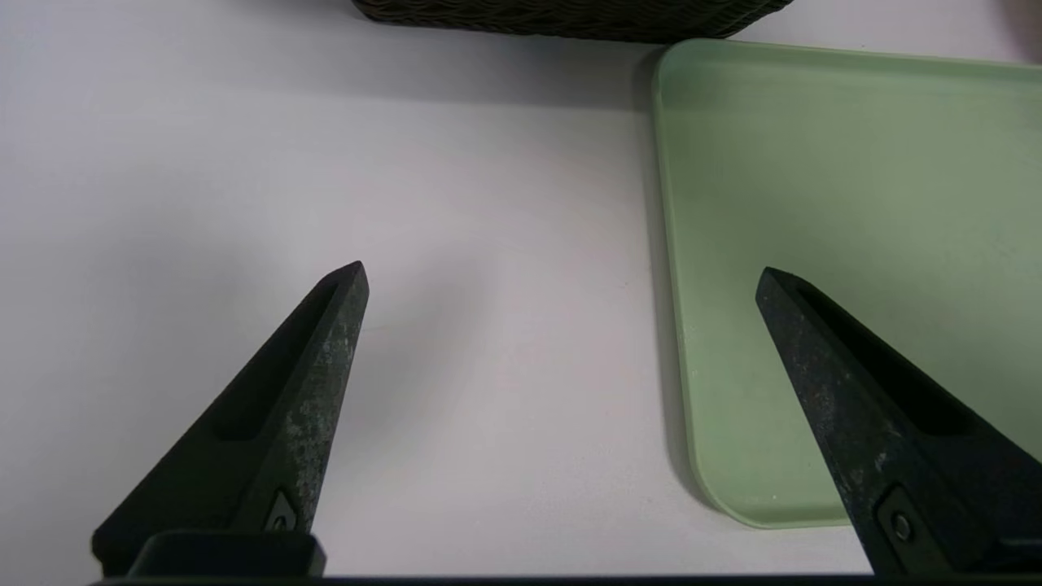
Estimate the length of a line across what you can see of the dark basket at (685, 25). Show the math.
True size: about 20.9 cm
Edge pixels: (378, 21), (754, 21)
Size in pixels = 754 - 378 = 376 px
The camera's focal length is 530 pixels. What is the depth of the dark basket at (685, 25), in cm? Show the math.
Depth = focal length * true size / size in pixels = 530 * 20.9 / 376 = 29.5 cm
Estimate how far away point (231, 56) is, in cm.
28.0
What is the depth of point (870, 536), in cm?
8.4
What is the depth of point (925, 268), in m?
0.295
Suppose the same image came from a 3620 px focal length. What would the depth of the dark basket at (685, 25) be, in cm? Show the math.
Depth = focal length * true size / size in pixels = 3620 * 20.9 / 376 = 201.2 cm
